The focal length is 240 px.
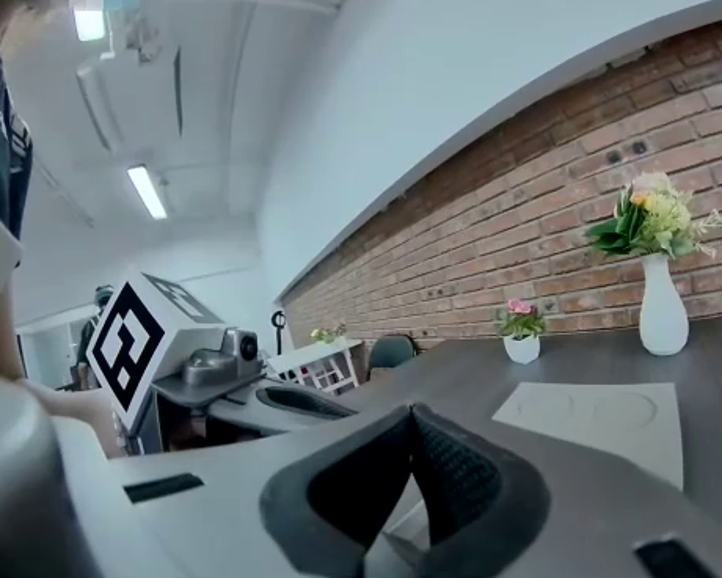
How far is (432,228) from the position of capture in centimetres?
91.3

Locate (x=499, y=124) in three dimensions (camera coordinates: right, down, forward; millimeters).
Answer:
(409, -525, 569)

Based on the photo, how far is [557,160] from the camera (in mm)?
456

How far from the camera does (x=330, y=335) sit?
169.1 cm

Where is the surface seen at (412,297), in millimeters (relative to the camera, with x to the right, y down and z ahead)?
(239, 42, 1107)

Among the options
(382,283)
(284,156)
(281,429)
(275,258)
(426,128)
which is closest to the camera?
(281,429)

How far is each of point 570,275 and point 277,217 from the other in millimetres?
2594

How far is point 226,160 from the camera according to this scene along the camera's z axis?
262.0 cm

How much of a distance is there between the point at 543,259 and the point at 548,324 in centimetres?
20.2

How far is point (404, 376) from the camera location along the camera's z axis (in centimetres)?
71.3

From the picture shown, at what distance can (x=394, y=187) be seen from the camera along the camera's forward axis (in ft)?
2.99

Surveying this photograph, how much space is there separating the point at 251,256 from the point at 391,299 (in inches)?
128.13

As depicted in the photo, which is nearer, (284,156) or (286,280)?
(284,156)

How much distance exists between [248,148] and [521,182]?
2935mm

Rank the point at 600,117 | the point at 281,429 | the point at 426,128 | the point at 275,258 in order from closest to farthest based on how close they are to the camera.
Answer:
1. the point at 281,429
2. the point at 600,117
3. the point at 426,128
4. the point at 275,258

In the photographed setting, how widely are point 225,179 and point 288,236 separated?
5.463ft

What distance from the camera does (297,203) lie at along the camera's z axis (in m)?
1.86

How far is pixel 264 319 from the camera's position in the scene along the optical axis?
12.366ft

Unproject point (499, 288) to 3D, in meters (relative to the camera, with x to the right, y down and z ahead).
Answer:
(0.460, -0.002, 0.703)

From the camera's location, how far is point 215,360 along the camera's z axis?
0.464 feet

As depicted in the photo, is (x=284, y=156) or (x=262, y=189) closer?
(x=284, y=156)

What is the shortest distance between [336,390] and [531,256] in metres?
1.51

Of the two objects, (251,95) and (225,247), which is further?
(225,247)
